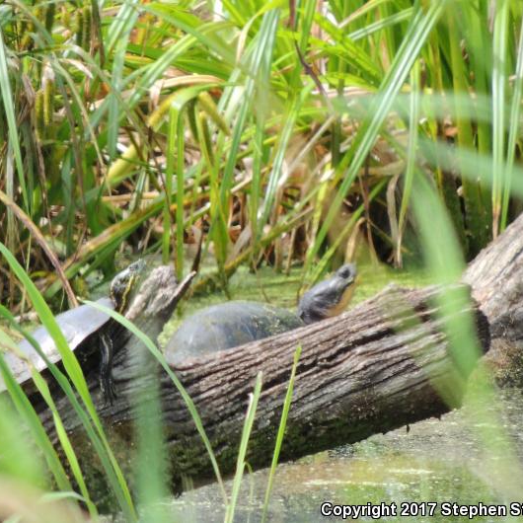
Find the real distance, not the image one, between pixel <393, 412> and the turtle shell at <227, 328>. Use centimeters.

46.7 cm

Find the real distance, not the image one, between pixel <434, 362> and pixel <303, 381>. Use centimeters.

13.1 cm

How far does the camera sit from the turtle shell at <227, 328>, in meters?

1.888 m

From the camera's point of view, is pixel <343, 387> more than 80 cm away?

Yes

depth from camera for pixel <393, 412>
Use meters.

1.453 m

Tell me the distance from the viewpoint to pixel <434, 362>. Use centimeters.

142.3 cm

